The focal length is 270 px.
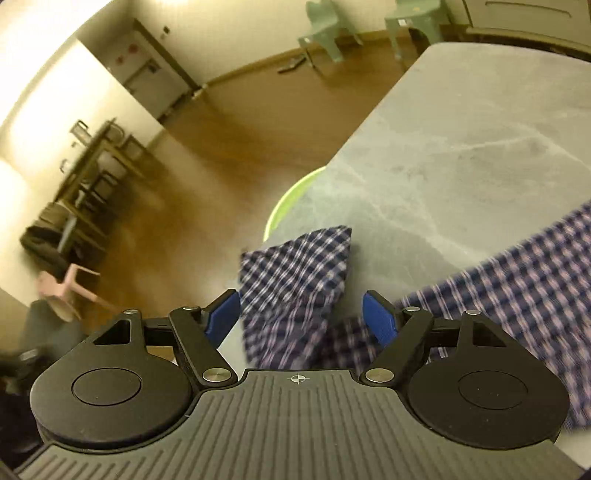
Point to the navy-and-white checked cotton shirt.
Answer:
(296, 281)

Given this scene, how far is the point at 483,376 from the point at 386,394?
0.03 m

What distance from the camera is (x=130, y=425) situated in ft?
0.13

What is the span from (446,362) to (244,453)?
0.05 m

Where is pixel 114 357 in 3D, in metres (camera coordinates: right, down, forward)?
(-0.050, 0.030, 0.056)

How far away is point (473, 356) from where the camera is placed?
6.0 centimetres

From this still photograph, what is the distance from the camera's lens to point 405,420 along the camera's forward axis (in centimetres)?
4.6

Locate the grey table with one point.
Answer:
(480, 148)

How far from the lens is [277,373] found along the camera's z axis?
0.06 m

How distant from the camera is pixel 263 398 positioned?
0.05m

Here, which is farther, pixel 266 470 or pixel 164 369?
pixel 164 369

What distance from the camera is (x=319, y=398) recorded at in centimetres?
5.3

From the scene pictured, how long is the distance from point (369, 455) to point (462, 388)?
0.03m

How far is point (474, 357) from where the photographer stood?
0.06 metres

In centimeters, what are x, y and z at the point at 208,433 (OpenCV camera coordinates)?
(-1.8, 3.8, 4.3)

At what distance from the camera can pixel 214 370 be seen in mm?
61
